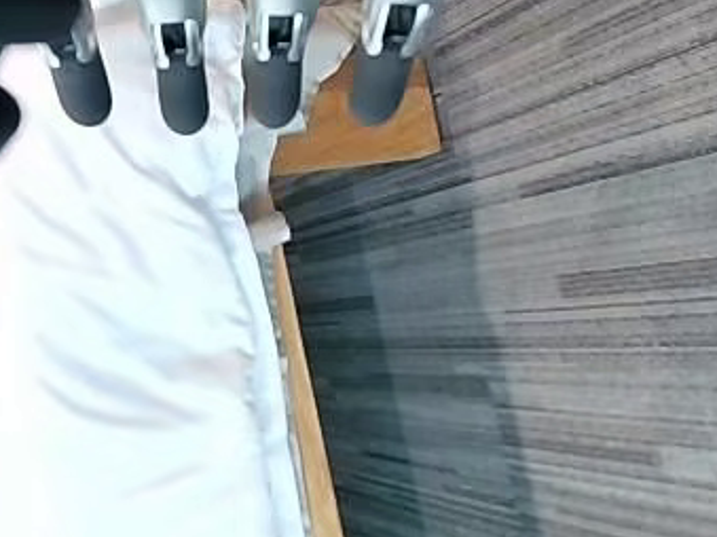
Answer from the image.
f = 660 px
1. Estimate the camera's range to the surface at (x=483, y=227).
100.4 cm
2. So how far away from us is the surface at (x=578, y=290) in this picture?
92.7 cm
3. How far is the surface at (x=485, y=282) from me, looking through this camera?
102.0 cm
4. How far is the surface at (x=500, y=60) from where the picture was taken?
93.4 cm
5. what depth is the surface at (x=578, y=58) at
86.0 cm
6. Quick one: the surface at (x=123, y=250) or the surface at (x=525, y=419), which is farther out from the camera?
the surface at (x=525, y=419)
